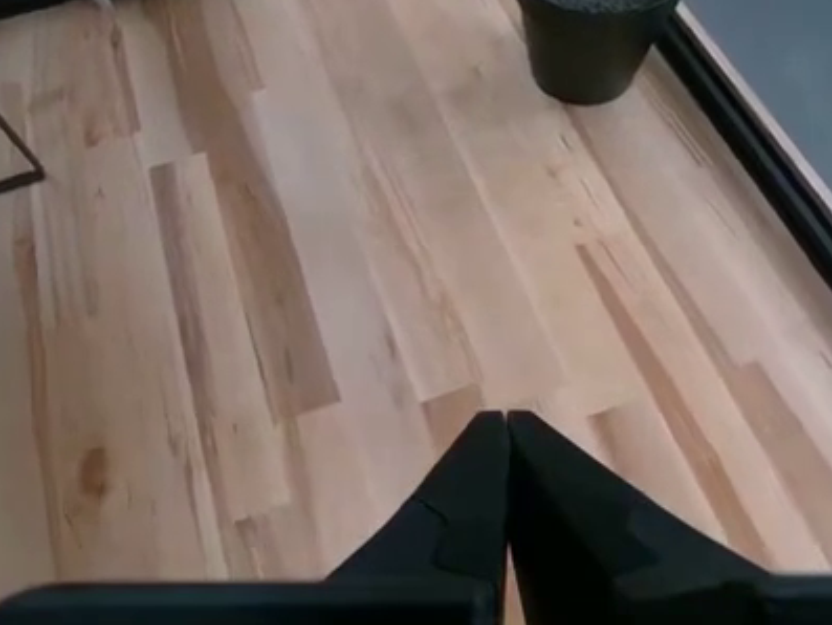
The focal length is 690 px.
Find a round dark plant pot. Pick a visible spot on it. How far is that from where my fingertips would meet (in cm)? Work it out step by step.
Where the fingertips would meet: at (514, 439), depth ≈ 10.9 cm
Round dark plant pot: at (589, 47), depth ≈ 47.4 cm
Forward = object depth - fingertip depth = 47.4 - 10.9 = 36.5 cm
Right of the fingertips ≈ 8.8 cm
Down from the fingertips ≈ -21.1 cm
Distance = √(forward² + right² + down²) = √(36.5² + 8.8² + (-21.1)²) = 43.1 cm
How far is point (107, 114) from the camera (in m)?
0.555
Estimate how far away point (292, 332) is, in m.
0.453
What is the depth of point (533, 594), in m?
0.087
